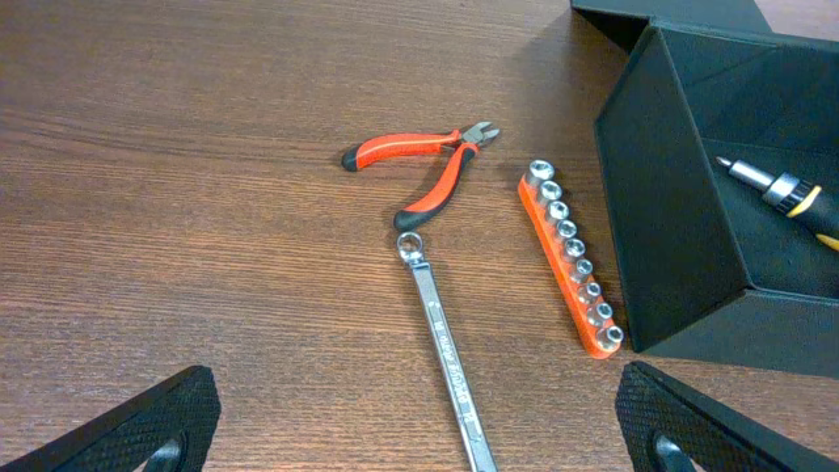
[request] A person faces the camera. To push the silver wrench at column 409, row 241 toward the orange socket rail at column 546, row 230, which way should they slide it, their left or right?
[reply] left
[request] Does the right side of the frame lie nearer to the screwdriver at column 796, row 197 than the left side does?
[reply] yes
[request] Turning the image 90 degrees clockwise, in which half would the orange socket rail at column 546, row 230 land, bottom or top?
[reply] bottom
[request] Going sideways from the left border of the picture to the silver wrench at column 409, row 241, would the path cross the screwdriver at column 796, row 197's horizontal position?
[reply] no
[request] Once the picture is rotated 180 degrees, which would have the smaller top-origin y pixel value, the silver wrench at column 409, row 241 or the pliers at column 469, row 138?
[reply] the silver wrench
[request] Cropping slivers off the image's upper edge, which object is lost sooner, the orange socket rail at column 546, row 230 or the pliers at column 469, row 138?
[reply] the pliers
